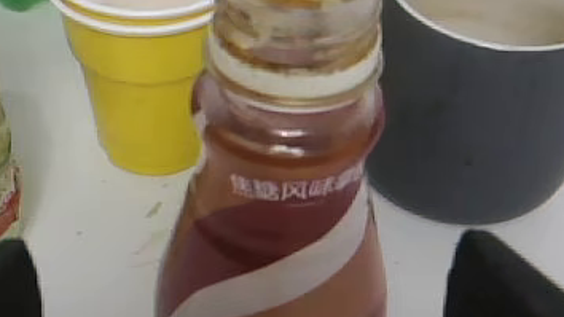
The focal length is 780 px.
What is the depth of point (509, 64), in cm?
24.1
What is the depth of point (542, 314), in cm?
9.4
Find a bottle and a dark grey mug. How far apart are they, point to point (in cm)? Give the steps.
Bottle: at (273, 292), depth ≈ 15.3 cm
Dark grey mug: at (499, 23), depth ≈ 31.0 cm
Difference across the image ≈ 11.9 cm
Depth difference = 31.0 - 15.3 = 15.7 cm
Straight-line distance = √(difference across the image² + depth difference²) = √(11.9² + 15.7²) = 19.7 cm
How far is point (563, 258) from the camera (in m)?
0.284
